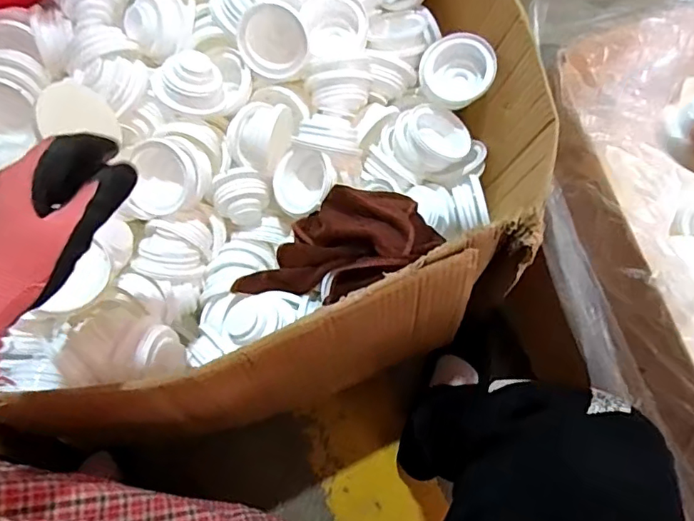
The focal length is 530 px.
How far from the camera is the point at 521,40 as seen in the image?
20.65 inches

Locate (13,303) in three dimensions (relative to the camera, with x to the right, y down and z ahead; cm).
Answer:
(-17.6, 2.3, 27.9)

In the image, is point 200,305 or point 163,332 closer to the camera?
point 163,332

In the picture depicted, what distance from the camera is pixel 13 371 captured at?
1.467 feet

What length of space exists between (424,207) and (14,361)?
0.419m

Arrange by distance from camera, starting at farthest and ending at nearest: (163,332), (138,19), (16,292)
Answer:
(138,19) → (163,332) → (16,292)

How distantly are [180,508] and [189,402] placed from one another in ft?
0.279

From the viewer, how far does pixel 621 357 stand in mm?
507

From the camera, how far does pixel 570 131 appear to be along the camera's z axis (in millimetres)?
520

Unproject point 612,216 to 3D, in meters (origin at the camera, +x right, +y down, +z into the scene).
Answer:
(0.249, -0.041, 0.503)

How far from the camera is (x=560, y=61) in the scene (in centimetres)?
53.6

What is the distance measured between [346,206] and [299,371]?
0.530ft

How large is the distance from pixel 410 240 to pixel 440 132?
170 millimetres

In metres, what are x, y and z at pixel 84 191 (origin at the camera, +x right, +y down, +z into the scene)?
(-0.154, -0.040, 0.309)

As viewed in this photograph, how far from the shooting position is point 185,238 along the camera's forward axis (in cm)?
53.6

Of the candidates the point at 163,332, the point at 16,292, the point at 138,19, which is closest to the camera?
the point at 16,292

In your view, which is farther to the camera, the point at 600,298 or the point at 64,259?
the point at 600,298

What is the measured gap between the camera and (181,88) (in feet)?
1.734

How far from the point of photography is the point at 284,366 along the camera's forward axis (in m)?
0.462

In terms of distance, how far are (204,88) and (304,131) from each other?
0.112 meters

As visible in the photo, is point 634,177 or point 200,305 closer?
point 634,177

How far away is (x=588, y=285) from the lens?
1.722 ft
